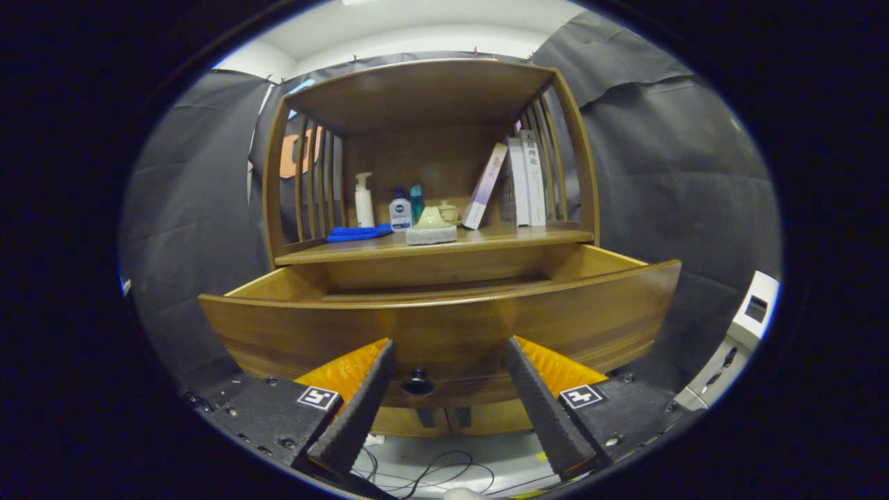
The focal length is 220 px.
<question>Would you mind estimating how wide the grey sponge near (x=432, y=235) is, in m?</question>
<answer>Approximately 0.062 m</answer>
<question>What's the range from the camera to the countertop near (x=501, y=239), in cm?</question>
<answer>Approximately 31.9 cm</answer>
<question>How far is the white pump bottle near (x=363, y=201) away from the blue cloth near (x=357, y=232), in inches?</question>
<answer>Approximately 4.4 in</answer>
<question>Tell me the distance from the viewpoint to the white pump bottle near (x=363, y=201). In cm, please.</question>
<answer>Approximately 55.5 cm</answer>
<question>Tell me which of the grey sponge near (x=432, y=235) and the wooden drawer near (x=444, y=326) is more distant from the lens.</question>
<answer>The grey sponge</answer>
